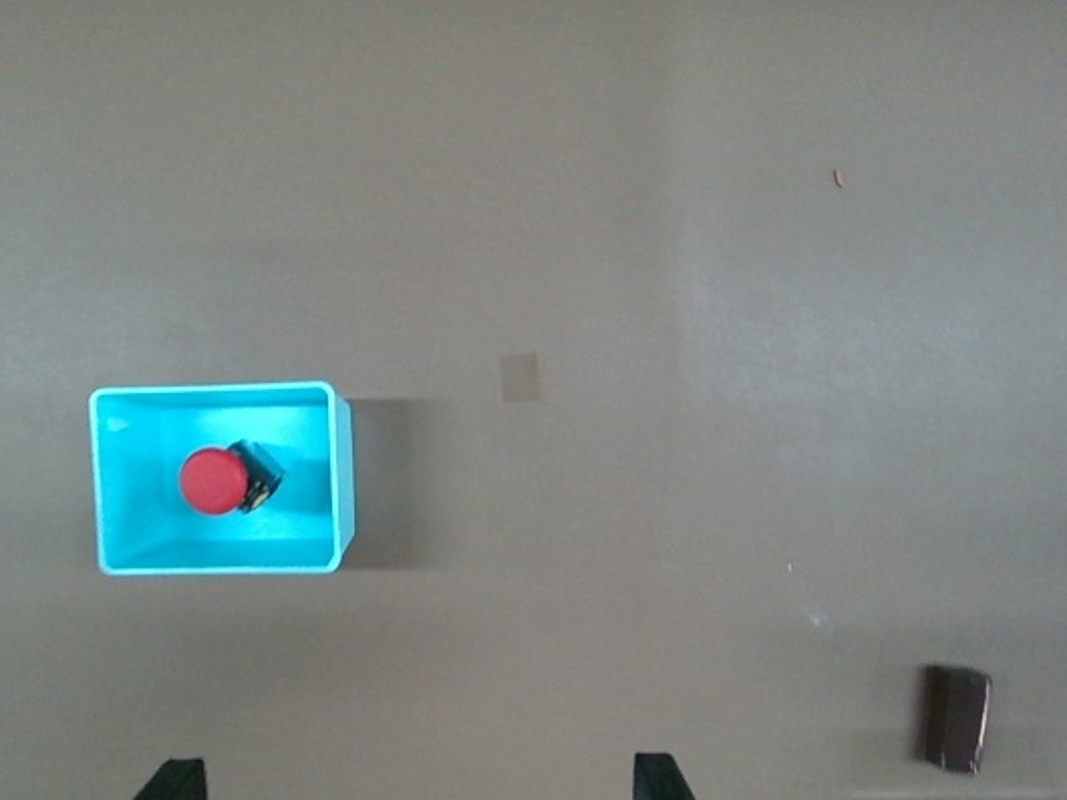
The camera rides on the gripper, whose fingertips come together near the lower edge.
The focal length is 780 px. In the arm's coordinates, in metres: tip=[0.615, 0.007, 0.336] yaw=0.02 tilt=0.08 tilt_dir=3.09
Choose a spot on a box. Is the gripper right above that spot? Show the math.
Box: pixel (125, 537)
Spot straight below the gripper: (500, 535)
Offset right in the picture ≈ -0.226 m
Offset up in the picture ≈ 0.009 m
Picture right, in the arm's axes = (cos(yaw), sin(yaw)) = (cos(0.02), sin(0.02)) = (1.000, 0.020)
Picture up, in the arm's axes = (-sin(yaw), cos(yaw)) = (-0.020, 1.000)
Move = offset right * picture right + offset up * picture up = -0.226 * (1.000, 0.020) + 0.009 * (-0.020, 1.000) = (-0.226, 0.004) m
Target = tip + move = (0.615, 0.007) + (-0.226, 0.004) = (0.389, 0.011) m
Distance to move = sqrt((-0.226)^2 + 0.004^2) = 0.226 m
Lined up (within 0.02 m)? 0.226 >= 0.02, so no
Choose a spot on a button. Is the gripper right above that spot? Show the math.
Button: pixel (214, 482)
Spot straight below the gripper: (500, 535)
Offset right in the picture ≈ -0.155 m
Offset up in the picture ≈ 0.044 m
Picture right, in the arm's axes = (cos(yaw), sin(yaw)) = (cos(0.02), sin(0.02)) = (1.000, 0.020)
Picture up, in the arm's axes = (-sin(yaw), cos(yaw)) = (-0.020, 1.000)
Move = offset right * picture right + offset up * picture up = -0.155 * (1.000, 0.020) + 0.044 * (-0.020, 1.000) = (-0.156, 0.041) m
Target = tip + move = (0.615, 0.007) + (-0.156, 0.041) = (0.459, 0.048) m
Distance to move = sqrt((-0.156)^2 + 0.041^2) = 0.161 m
Lined up (within 0.02 m)? 0.161 >= 0.02, so no
